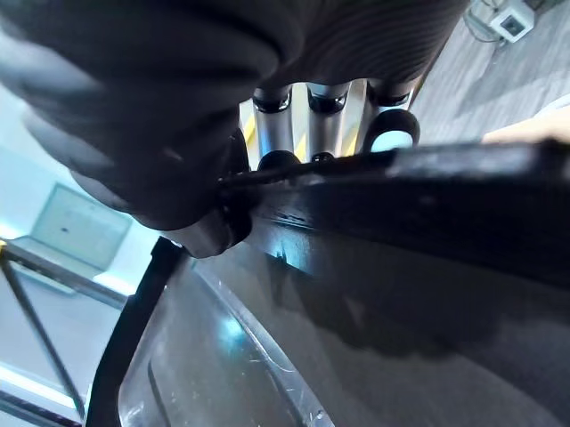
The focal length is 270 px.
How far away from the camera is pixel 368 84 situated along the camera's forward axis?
0.105 m

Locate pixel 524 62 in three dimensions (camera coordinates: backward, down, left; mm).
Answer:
(-1124, -682, -1050)

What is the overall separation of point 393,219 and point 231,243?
6.7cm

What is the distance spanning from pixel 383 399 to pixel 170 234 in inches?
3.23

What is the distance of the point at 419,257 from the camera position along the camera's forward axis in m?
0.067

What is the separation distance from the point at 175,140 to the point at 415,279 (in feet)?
0.216

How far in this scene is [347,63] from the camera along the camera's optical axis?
72 millimetres

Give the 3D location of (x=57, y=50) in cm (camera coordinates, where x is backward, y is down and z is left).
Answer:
(-3.7, -2.4, 3.1)

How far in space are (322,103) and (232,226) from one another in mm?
71

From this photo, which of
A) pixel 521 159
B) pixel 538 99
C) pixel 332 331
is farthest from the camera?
pixel 538 99

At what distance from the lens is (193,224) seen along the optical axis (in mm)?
89

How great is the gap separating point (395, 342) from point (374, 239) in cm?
2.9

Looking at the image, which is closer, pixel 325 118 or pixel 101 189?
pixel 101 189

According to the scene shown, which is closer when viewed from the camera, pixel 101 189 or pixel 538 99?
pixel 101 189

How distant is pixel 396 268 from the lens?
72 millimetres

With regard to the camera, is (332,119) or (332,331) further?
(332,119)

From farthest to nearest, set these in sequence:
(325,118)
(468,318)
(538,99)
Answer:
(538,99) → (325,118) → (468,318)

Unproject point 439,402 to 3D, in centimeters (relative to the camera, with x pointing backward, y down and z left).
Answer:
(-6.7, 4.5, -4.1)

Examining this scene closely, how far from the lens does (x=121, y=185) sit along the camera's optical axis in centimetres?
6.0

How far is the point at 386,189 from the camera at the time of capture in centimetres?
5.5

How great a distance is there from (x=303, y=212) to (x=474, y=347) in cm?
5.2

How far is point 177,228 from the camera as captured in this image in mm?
86

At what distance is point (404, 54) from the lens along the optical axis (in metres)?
0.067
